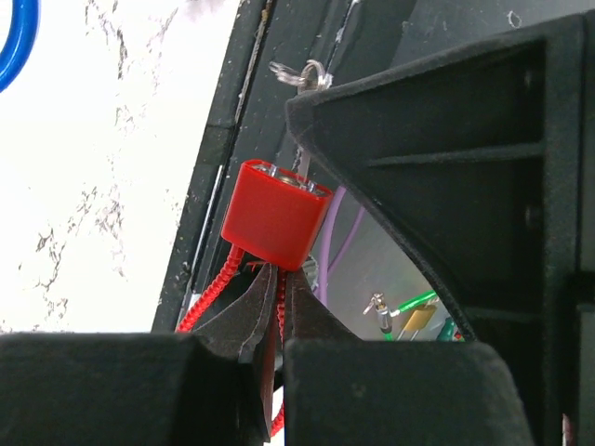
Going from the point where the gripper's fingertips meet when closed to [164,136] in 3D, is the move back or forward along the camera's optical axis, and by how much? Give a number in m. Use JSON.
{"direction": "forward", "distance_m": 0.134}

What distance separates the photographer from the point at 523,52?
0.07m

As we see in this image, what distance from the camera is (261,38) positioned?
281 mm

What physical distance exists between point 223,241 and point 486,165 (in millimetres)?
296

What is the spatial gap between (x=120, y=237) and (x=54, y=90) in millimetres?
123

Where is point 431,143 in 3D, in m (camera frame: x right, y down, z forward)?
(0.034, -0.022, 0.095)

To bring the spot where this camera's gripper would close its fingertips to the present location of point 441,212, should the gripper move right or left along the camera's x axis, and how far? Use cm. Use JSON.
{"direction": "right", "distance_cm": 4.4}

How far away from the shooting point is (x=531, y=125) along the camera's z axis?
8.0 centimetres

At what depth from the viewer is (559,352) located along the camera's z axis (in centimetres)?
7.5

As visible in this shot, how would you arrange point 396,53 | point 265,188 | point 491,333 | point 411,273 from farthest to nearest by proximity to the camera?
point 411,273
point 396,53
point 265,188
point 491,333

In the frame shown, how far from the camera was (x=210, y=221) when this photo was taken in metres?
0.36

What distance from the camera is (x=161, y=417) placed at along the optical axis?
32mm

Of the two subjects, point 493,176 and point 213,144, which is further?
point 213,144

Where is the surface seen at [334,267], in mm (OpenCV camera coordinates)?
(42, 49, 451)

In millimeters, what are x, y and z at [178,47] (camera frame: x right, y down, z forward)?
(-86, -127, 256)

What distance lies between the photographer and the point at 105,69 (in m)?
0.24

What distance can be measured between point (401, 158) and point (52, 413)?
91mm

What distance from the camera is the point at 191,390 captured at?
0.132 ft

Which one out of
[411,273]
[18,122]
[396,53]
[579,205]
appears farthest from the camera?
[411,273]

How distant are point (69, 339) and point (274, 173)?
0.10 m

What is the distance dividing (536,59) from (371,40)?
0.28 meters

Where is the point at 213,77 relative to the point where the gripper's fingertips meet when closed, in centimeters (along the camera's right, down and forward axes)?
(-6.0, -13.3, 12.7)

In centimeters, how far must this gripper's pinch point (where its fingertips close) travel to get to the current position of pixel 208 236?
23.0

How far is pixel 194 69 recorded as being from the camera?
0.879 feet

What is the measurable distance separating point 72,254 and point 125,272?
0.05m

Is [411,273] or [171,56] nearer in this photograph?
[171,56]
